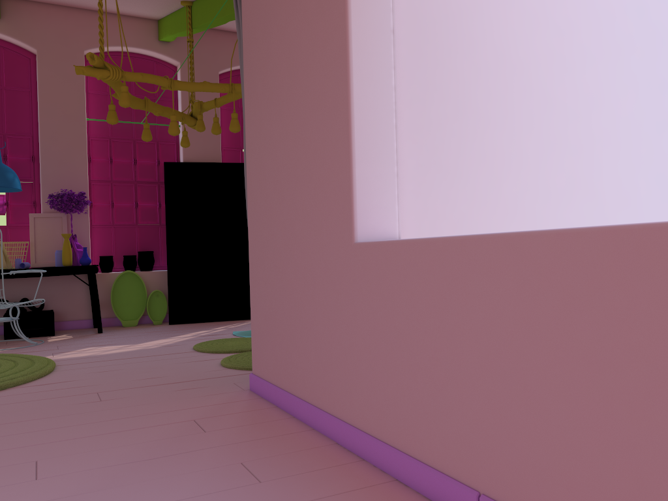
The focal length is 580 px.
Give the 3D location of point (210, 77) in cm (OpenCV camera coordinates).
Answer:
(-176, -255, 823)

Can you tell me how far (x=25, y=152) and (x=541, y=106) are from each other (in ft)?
21.6

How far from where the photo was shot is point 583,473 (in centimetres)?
148

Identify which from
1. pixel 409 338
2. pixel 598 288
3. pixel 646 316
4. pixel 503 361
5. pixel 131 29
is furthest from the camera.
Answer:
pixel 131 29

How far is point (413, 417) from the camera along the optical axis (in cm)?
215

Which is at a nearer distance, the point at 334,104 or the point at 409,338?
the point at 409,338

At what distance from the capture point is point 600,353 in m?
1.43

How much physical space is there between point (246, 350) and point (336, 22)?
3387 millimetres

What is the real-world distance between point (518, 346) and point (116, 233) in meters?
7.12

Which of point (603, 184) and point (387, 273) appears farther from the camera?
point (603, 184)

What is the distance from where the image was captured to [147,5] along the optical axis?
6.73 metres

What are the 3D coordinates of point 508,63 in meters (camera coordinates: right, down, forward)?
(0.92, -1.02, 3.03)

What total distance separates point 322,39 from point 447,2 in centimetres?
67

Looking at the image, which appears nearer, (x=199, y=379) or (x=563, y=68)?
(x=563, y=68)

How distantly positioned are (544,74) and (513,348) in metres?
2.03

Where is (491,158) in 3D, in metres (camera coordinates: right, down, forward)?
(0.81, -0.51, 2.98)

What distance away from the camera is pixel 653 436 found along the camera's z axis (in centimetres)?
131

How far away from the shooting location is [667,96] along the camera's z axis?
3637 millimetres

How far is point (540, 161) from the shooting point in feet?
10.3

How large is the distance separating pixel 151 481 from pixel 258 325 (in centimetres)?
145

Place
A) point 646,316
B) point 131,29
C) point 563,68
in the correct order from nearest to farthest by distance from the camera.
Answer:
point 646,316 → point 563,68 → point 131,29

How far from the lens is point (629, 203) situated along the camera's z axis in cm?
347

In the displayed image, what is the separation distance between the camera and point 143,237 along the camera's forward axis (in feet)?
26.3
